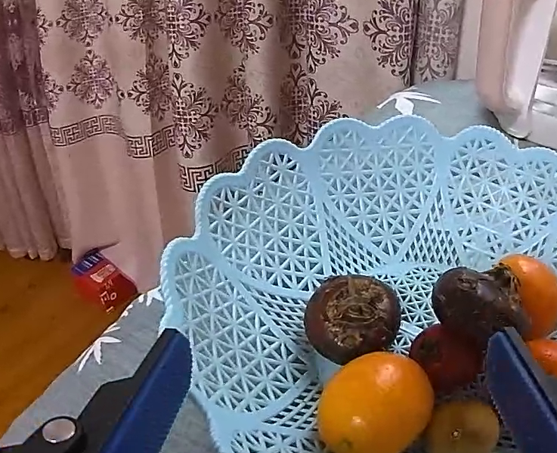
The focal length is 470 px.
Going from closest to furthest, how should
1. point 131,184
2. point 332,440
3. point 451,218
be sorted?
point 332,440 < point 451,218 < point 131,184

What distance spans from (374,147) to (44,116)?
1209 mm

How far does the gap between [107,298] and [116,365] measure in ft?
3.722

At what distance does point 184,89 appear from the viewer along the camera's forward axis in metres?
0.740

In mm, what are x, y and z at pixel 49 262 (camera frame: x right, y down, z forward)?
(-778, 122, 1439)

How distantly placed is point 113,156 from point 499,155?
3.418 feet

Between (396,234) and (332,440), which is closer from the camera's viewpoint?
(332,440)

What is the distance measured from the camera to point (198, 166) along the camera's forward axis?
81.2 centimetres

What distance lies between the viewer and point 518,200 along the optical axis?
0.227 meters

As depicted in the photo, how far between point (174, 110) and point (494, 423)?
0.729 metres

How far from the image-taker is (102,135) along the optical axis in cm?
110.5

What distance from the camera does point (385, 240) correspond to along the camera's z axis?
0.241 metres

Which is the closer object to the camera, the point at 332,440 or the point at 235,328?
the point at 332,440

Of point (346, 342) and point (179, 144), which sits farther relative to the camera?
point (179, 144)

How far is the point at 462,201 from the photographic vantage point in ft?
0.789

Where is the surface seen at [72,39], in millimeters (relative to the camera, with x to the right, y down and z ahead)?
(-502, -434, 971)

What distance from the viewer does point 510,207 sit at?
0.229 m

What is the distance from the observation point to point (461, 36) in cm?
57.5

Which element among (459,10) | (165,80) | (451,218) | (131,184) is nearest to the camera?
(451,218)

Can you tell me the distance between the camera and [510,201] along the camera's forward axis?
0.230 meters

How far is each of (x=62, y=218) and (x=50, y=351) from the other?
42.1cm

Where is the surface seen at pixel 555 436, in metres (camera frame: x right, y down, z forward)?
(0.050, 0.040, 0.069)

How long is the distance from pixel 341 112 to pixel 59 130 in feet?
2.503
